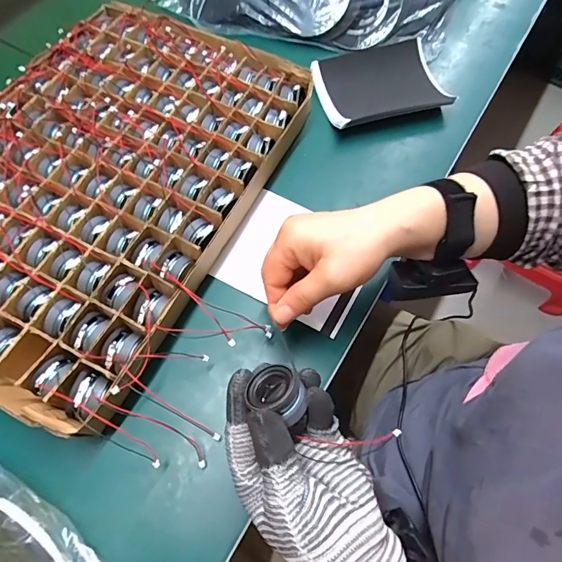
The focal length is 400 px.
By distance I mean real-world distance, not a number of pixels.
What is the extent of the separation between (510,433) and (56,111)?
49.4 cm

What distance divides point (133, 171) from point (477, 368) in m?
0.420

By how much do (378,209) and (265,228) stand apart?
0.160 metres

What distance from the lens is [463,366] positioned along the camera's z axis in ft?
1.480

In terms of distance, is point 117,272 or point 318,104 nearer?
point 117,272

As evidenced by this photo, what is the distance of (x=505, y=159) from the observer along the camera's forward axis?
309mm

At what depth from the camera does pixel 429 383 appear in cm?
44.3

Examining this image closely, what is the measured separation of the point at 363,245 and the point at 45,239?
0.280 meters

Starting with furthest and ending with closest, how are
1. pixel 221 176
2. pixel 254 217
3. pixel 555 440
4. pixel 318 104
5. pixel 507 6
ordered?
pixel 507 6
pixel 318 104
pixel 254 217
pixel 221 176
pixel 555 440

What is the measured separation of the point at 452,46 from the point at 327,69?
186mm

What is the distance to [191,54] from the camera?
456 millimetres

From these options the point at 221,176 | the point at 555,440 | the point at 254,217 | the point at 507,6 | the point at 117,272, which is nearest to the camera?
the point at 555,440

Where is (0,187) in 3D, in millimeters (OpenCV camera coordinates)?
(-263, -88, 380)

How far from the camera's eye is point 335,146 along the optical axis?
45.2 centimetres

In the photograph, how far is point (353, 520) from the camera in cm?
24.1

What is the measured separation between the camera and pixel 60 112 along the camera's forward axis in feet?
1.359

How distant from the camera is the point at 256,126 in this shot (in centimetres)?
41.6

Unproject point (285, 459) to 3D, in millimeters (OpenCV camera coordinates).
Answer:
(2, 105, 238)

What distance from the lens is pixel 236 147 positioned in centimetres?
40.1

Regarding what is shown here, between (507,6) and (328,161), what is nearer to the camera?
(328,161)

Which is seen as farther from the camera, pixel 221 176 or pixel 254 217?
pixel 254 217

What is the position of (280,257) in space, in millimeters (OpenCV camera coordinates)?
(0, -17, 293)

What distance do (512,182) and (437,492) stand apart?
0.249 m
